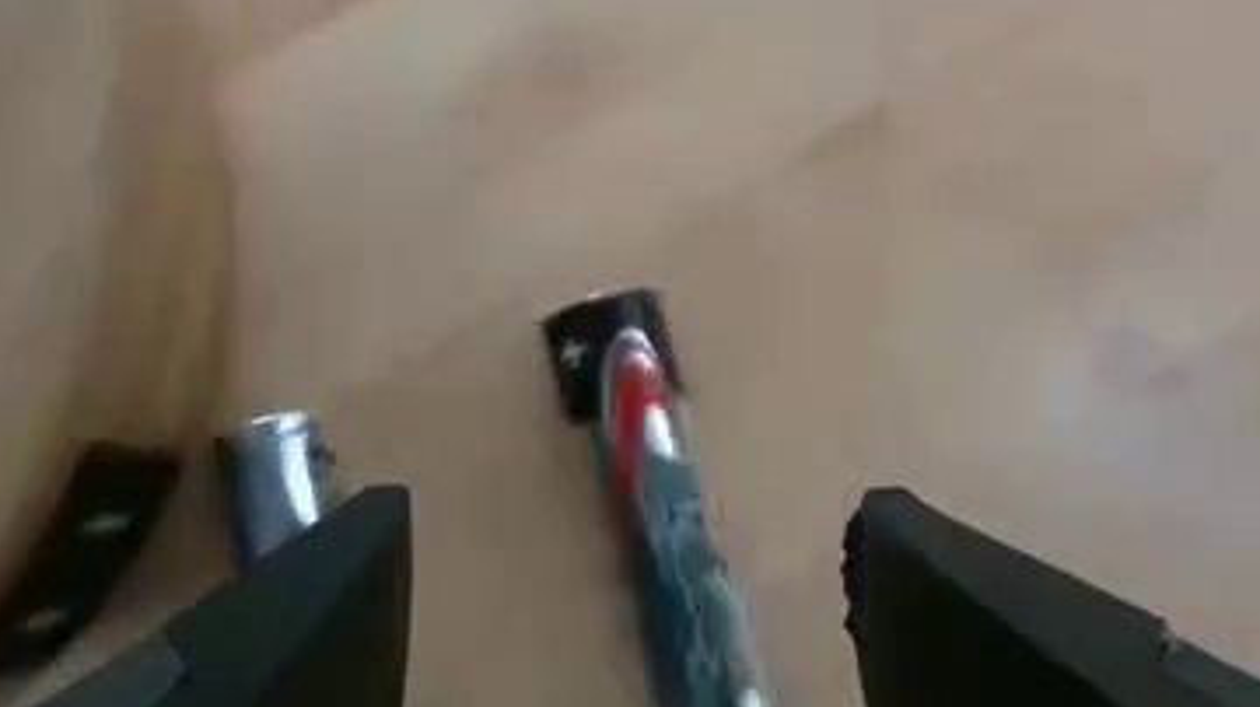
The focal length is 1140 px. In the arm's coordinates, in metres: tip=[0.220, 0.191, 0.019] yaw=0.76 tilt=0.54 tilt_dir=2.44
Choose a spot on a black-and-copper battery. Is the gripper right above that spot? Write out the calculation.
Black-and-copper battery: pixel (614, 358)
Going straight down, the gripper lands at: (641, 550)
Error right in the picture ≈ -0.003 m
Error up in the picture ≈ 0.023 m
Picture right, in the arm's axes = (cos(yaw), sin(yaw)) = (cos(0.76), sin(0.76)) = (0.725, 0.689)
Picture up, in the arm's axes = (-sin(yaw), cos(yaw)) = (-0.689, 0.725)
Move = error right × picture right + error up × picture up = -0.003 × (0.725, 0.689) + 0.023 × (-0.689, 0.725) = (-0.018, 0.015) m
New position = tip + move = (0.220, 0.191) + (-0.018, 0.015) = (0.202, 0.206) m
Length of the move = √((-0.018)² + 0.015²) = 0.023 m
Lined up (within 0.02 m)? 0.023 ≥ 0.02, so no
